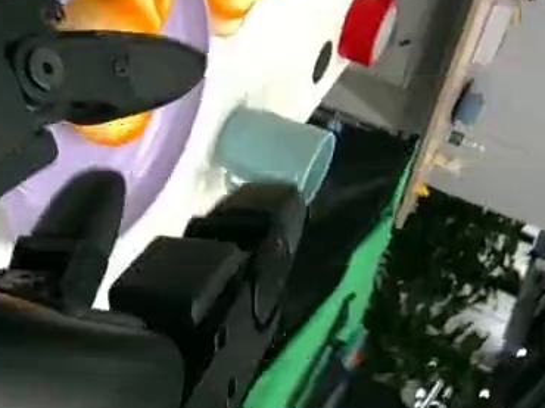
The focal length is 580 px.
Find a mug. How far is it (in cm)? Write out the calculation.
Location: (273, 152)
Endpoints: (218, 138), (326, 173)
Size in the image = sqrt((326 - 218)^2 + (173 - 138)^2) = 114 px
Actual size ≈ 11.6 cm
Depth = focal length * actual size / size in the image = 580 * 11.6 / 114 = 59.0 cm
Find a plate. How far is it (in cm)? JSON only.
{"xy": [170, 122], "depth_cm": 42.9}
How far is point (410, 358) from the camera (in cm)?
429.4
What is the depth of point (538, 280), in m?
4.77
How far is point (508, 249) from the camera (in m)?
4.20
